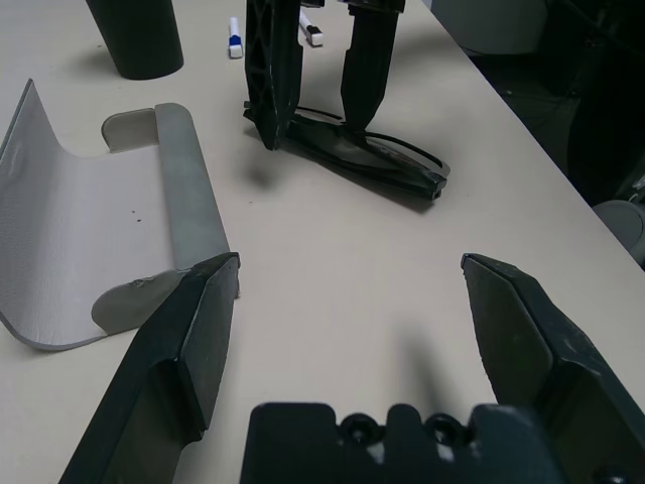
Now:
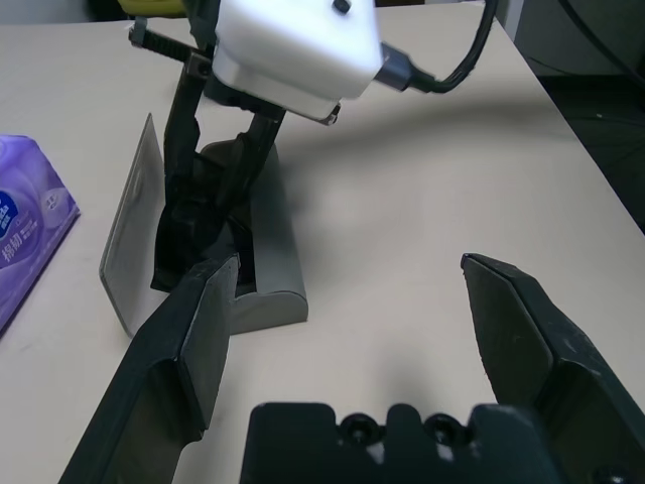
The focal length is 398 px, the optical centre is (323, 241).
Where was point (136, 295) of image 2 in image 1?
[26, 292]
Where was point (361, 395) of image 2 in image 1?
[306, 370]
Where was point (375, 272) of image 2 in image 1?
[310, 238]
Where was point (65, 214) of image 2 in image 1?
out of view
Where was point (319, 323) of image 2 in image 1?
[253, 298]
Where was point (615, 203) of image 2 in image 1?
[540, 150]
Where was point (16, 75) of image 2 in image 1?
out of view
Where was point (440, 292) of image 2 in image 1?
[381, 252]
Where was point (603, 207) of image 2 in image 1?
[529, 155]
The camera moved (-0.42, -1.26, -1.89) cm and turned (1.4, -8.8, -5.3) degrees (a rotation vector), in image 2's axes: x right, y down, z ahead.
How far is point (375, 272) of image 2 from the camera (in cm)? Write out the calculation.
Same point in image 1: (310, 238)
Lens distortion: small
Without the rotation = (310, 238) rotated by (-1.4, 8.8, 5.3) degrees = (371, 249)
Disparity in y = 249 − 272 = -23 px
Pixels from centre = 249 − 241 = 8 px
Depth = (focal length × move down − pixels from centre × move ahead) ÷ disparity = (398 × (-1.26) − 8 × (-1.89)) ÷ (-23) = (-501.48 − (-15.12)) ÷ (-23) = -486.36 ÷ (-23) = 21.1 cm
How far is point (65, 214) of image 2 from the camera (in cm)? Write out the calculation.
Same point in image 1: out of view, so can't triangulate
Depth by eye ≈ 25.4 cm
